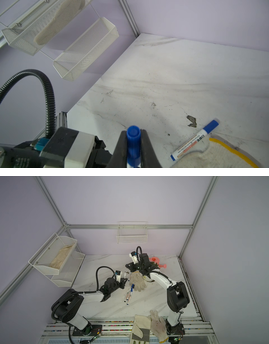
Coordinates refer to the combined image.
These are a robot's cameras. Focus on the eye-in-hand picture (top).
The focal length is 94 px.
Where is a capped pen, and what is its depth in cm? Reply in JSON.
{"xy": [195, 140], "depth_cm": 22.7}
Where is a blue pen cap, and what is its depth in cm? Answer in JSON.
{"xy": [133, 139], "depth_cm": 7.5}
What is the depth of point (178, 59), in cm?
39.0
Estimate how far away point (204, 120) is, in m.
0.248
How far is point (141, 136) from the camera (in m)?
0.081
